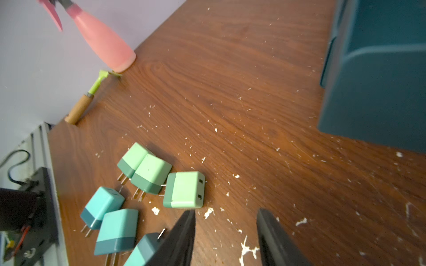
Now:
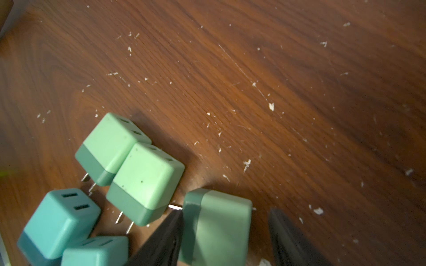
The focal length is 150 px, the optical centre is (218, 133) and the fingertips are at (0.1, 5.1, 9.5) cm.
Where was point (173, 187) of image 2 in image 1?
[165, 175]
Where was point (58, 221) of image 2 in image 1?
[103, 198]
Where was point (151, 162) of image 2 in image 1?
[154, 160]
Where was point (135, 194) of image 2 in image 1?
[144, 176]
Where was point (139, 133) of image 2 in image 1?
[150, 151]
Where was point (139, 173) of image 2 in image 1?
[147, 166]
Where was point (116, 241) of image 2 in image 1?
[132, 209]
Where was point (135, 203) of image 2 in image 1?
[144, 180]
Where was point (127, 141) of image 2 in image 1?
[143, 153]
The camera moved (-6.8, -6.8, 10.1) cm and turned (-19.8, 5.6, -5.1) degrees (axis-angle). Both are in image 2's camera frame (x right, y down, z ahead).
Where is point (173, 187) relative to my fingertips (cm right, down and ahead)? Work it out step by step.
Same point in image 1: (165, 175)
Lens distortion: small
Without the rotation = (165, 175) rotated by (19.8, -5.6, 5.1) degrees = (148, 117)
Shift in y = 117 - 187 = -70 px
Pixels from centre = 117 - 133 = -16 px
Depth = (focal length * move down - pixels from centre * move ahead) / shift = (150 * (-6.8) - (-16) * 10.1) / (-70) = (-1020 - (-161.6)) / (-70) = -858.4 / (-70) = 12.3 cm
Right of the camera: about -3.7 cm
Down from the camera: about 4.2 cm
Offset = (right, down, depth) - fingertips = (-3.7, 4.2, 12.3) - (0.1, 5.1, 9.5) = (-3.8, -0.9, 2.8) cm
Is that point where the fingertips would close? no
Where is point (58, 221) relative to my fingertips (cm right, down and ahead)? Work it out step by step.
Same point in image 1: (103, 198)
Lens distortion: small
Without the rotation = (103, 198) rotated by (19.8, -5.6, 5.1) degrees = (85, 135)
Shift in y = 135 - 221 = -86 px
Pixels from centre = 135 - 133 = 2 px
Depth = (focal length * move down - pixels from centre * move ahead) / shift = (150 * (-6.8) - 2 * 10.1) / (-86) = (-1020 - 20.2) / (-86) = -1040.2 / (-86) = 12.1 cm
Right of the camera: about -13.0 cm
Down from the camera: about 6.6 cm
Offset = (right, down, depth) - fingertips = (-13.0, 6.6, 12.1) - (0.1, 5.1, 9.5) = (-13.1, 1.5, 2.6) cm
Is that point where the fingertips would close? no
